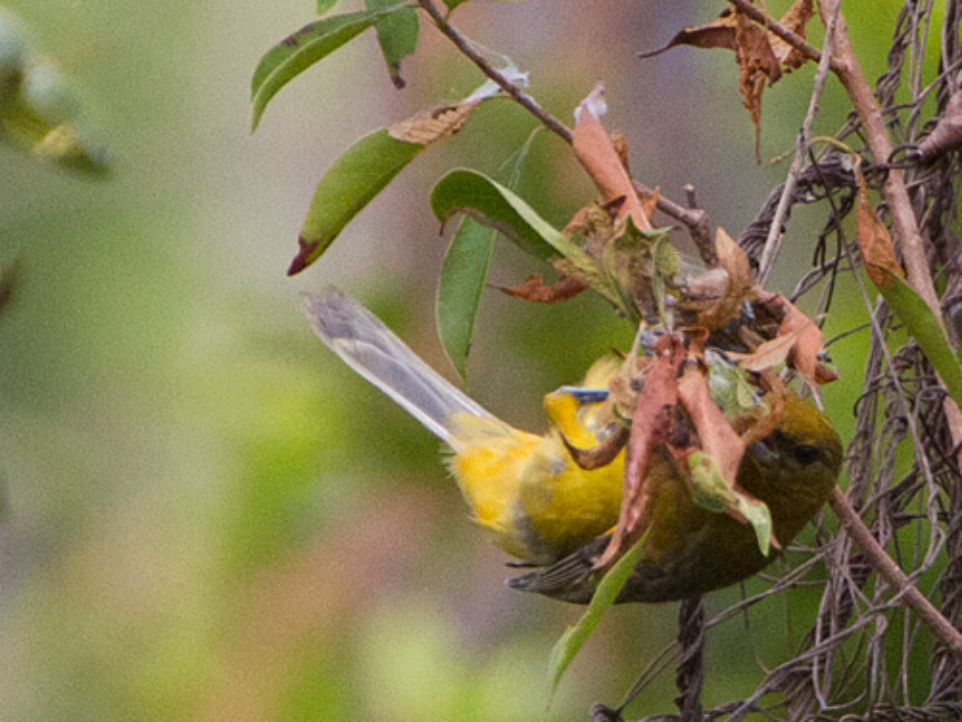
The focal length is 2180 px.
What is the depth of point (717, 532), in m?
0.439
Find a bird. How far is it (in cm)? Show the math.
Position in the image: (590, 498)
Opposite edges: (310, 321), (786, 544)
Size in pixels = sqrt((786 - 310)^2 + (544 - 321)^2) = 526 px
Actual size ≈ 11.9 cm
Depth = focal length * actual size / size in pixels = 2180 * 11.9 / 526 = 49.3 cm
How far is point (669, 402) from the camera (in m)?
0.340
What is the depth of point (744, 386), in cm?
35.7
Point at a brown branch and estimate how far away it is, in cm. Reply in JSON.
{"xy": [920, 279], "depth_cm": 43.2}
